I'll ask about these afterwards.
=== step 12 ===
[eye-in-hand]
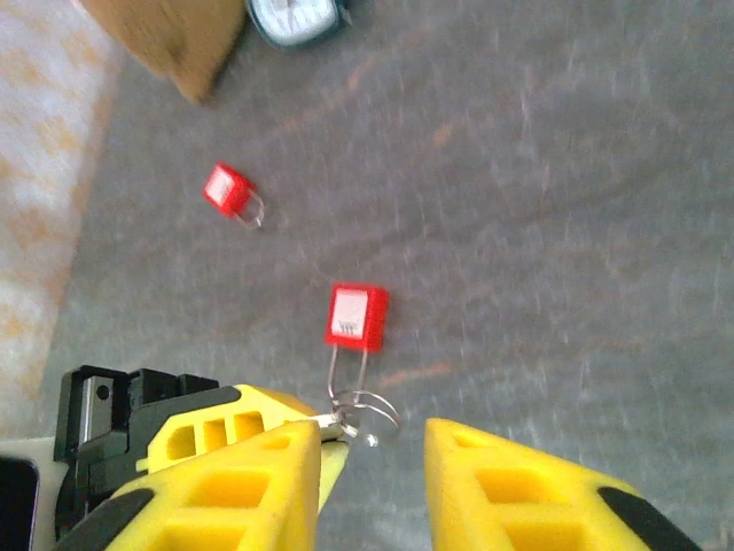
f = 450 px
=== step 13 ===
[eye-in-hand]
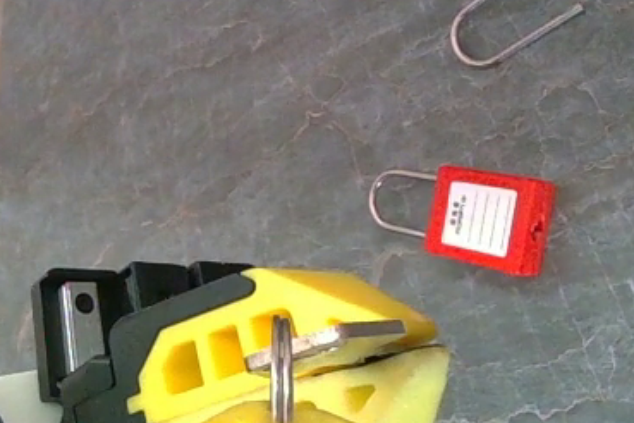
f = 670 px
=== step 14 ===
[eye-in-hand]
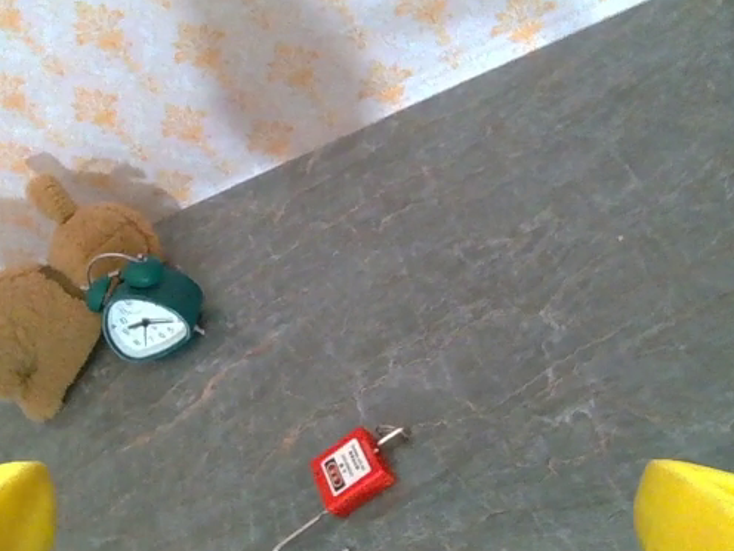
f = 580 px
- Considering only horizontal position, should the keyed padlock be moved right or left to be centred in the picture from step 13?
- left
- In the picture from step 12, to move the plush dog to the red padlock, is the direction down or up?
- down
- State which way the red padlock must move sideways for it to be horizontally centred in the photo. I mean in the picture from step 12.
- right
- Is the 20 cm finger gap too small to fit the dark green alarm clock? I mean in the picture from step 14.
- no
